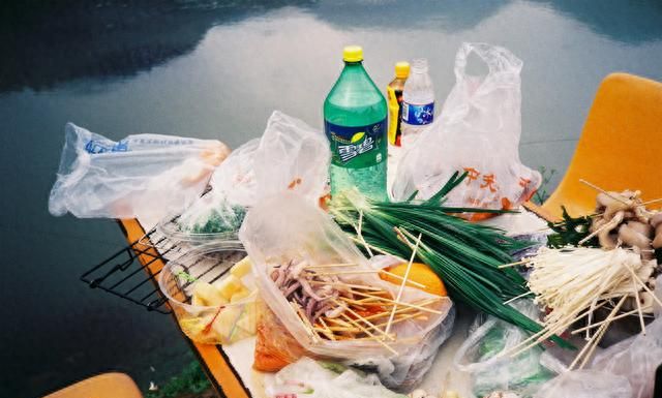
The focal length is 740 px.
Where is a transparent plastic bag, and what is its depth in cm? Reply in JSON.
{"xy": [332, 246], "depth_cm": 110.7}
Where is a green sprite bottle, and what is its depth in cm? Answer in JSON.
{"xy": [357, 130], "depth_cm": 120.7}
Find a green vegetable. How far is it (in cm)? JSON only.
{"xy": [444, 247], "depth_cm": 114.1}
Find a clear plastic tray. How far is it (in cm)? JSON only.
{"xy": [209, 315], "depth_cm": 111.7}
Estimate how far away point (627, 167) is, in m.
1.59
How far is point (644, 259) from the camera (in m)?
0.99
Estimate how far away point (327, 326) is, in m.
1.02
